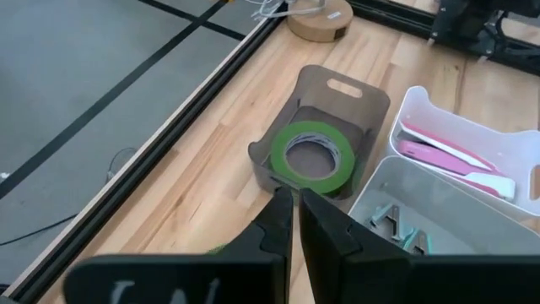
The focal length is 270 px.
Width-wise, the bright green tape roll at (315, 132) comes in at 119 mm.
